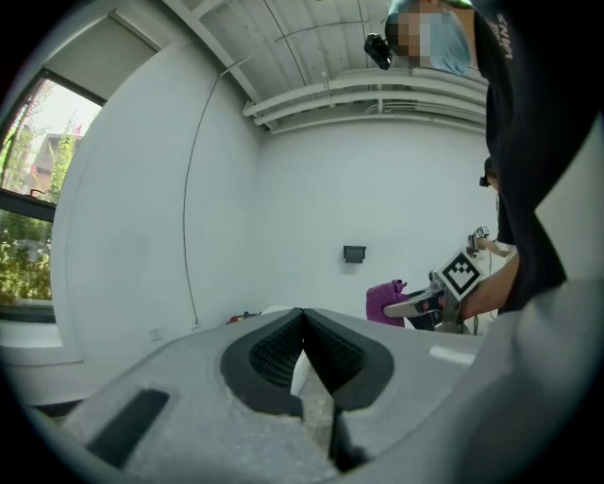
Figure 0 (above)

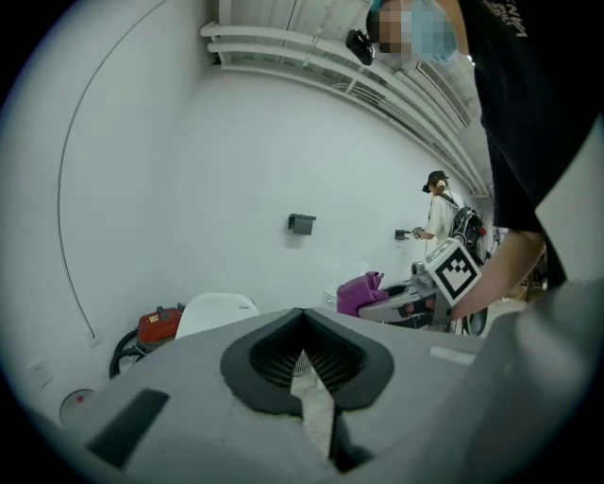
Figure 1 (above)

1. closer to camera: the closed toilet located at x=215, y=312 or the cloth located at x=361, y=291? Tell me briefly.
the cloth
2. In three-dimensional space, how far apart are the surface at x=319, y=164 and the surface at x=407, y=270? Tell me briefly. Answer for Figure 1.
Straight line: 1516 millimetres.
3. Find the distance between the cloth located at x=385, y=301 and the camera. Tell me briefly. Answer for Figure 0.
Looks like 245 millimetres.
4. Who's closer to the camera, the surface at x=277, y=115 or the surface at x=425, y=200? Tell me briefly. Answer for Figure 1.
Looks like the surface at x=277, y=115.
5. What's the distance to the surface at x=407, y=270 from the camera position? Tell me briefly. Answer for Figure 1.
1444 millimetres or so.
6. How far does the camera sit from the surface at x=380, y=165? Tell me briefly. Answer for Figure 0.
That's 1172 millimetres.
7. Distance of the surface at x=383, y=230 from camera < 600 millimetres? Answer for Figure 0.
no
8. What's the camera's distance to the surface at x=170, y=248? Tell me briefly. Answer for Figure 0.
751 millimetres or so.
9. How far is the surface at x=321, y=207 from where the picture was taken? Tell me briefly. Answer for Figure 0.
Close to 1325 millimetres.
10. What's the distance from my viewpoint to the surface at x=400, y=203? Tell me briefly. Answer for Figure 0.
Roughly 1083 millimetres.
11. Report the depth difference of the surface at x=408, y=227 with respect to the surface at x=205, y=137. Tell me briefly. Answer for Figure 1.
It's 571 millimetres deeper.
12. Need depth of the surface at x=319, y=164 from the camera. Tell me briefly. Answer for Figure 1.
The camera is 1098 millimetres from the surface at x=319, y=164.
